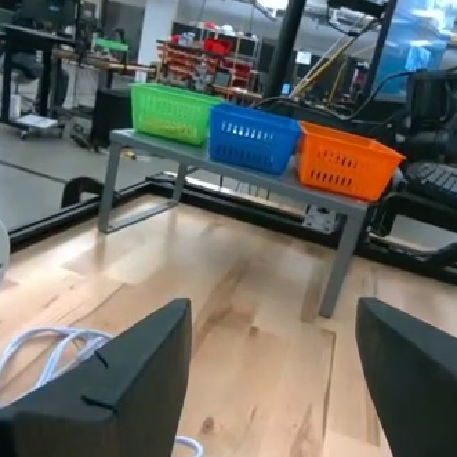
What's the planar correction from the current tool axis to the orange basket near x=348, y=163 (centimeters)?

Shift 11.3 cm right and 3.8 cm down.

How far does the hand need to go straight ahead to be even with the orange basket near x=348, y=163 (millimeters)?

401 mm in the pointing direction.

